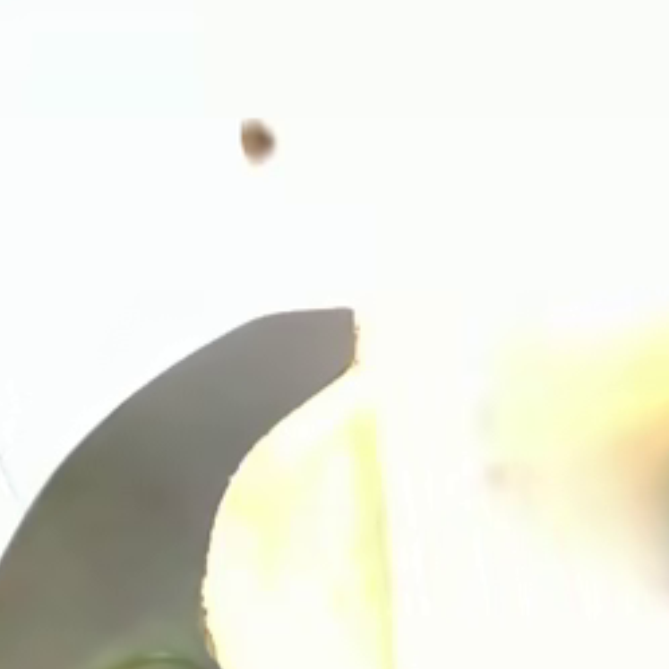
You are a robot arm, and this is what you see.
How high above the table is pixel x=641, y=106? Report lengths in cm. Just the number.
0.0
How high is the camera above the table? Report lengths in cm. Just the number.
20.6
